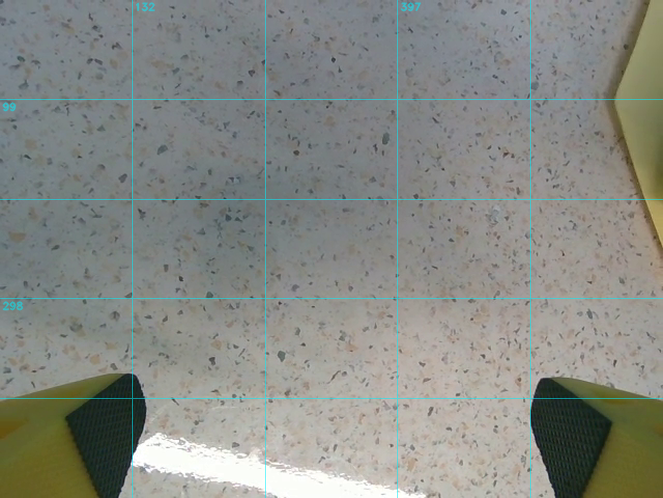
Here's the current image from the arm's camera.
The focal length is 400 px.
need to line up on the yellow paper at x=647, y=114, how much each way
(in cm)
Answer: In the plane normal to the approach direction, the tool must move to align with the yellow paper at x=647, y=114 by 16.5 centimetres right and 3.9 centimetres up.
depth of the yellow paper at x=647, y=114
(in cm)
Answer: The scene depth at the yellow paper at x=647, y=114 is 21.4 centimetres.
